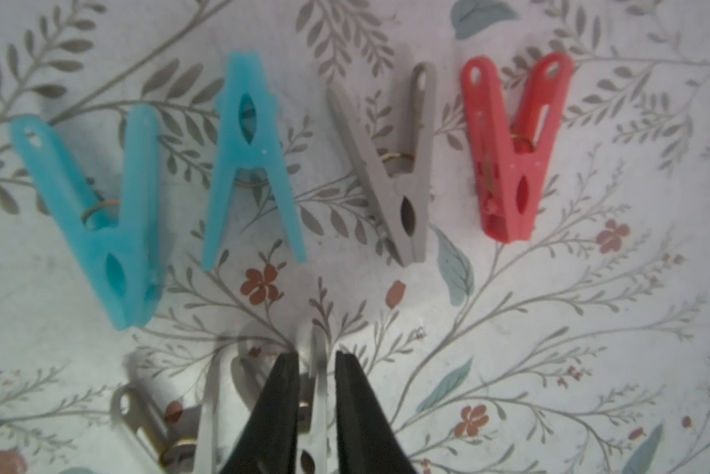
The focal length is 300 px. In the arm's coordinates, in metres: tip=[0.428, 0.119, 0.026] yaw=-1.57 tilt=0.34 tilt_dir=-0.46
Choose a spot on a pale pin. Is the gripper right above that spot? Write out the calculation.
Pale pin: at (318, 384)
Spot straight below the gripper: (312, 349)
Gap right in the image ≈ 0.001 m
Gap up in the image ≈ -0.009 m
Image right, in the arm's axes = (cos(yaw), sin(yaw)) = (cos(-1.57), sin(-1.57)) = (0.001, -1.000)
Image up, in the arm's axes = (-sin(yaw), cos(yaw)) = (1.000, 0.001)
Move = gap right × image right + gap up × image up = 0.001 × (0.001, -1.000) + (-0.009) × (1.000, 0.001) = (-0.009, -0.001) m
Target = tip + move = (0.428, 0.119) + (-0.009, -0.001) = (0.419, 0.118) m
Length of the move = √((-0.009)² + (-0.001)²) = 0.009 m
Lined up (within 0.02 m)? 0.009 < 0.02, so yes
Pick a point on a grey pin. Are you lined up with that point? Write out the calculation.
Grey pin: at (403, 191)
Spot straight below the gripper: (312, 349)
Gap right in the image ≈ 0.025 m
Gap up in the image ≈ 0.055 m
Image right, in the arm's axes = (cos(yaw), sin(yaw)) = (cos(-1.57), sin(-1.57)) = (0.001, -1.000)
Image up, in the arm's axes = (-sin(yaw), cos(yaw)) = (1.000, 0.001)
Move = gap right × image right + gap up × image up = 0.025 × (0.001, -1.000) + 0.055 × (1.000, 0.001) = (0.055, -0.025) m
Target = tip + move = (0.428, 0.119) + (0.055, -0.025) = (0.483, 0.094) m
Length of the move = √(0.055² + (-0.025)²) = 0.060 m
Lined up (within 0.02 m)? 0.060 ≥ 0.02, so no
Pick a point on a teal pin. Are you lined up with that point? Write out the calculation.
Teal pin: at (111, 220)
Spot straight below the gripper: (312, 349)
Gap right in the image ≈ -0.058 m
Gap up in the image ≈ 0.048 m
Image right, in the arm's axes = (cos(yaw), sin(yaw)) = (cos(-1.57), sin(-1.57)) = (0.001, -1.000)
Image up, in the arm's axes = (-sin(yaw), cos(yaw)) = (1.000, 0.001)
Move = gap right × image right + gap up × image up = -0.058 × (0.001, -1.000) + 0.048 × (1.000, 0.001) = (0.048, 0.058) m
Target = tip + move = (0.428, 0.119) + (0.048, 0.058) = (0.476, 0.177) m
Length of the move = √(0.048² + 0.058²) = 0.075 m
Lined up (within 0.02 m)? 0.075 ≥ 0.02, so no
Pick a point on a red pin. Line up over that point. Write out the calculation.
Red pin: at (514, 149)
Spot straight below the gripper: (312, 349)
Gap right in the image ≈ 0.065 m
Gap up in the image ≈ 0.066 m
Image right, in the arm's axes = (cos(yaw), sin(yaw)) = (cos(-1.57), sin(-1.57)) = (0.001, -1.000)
Image up, in the arm's axes = (-sin(yaw), cos(yaw)) = (1.000, 0.001)
Move = gap right × image right + gap up × image up = 0.065 × (0.001, -1.000) + 0.066 × (1.000, 0.001) = (0.066, -0.065) m
Target = tip + move = (0.428, 0.119) + (0.066, -0.065) = (0.494, 0.054) m
Length of the move = √(0.066² + (-0.065)²) = 0.093 m
Lined up before the move (within 0.02 m)? 0.093 ≥ 0.02, so no
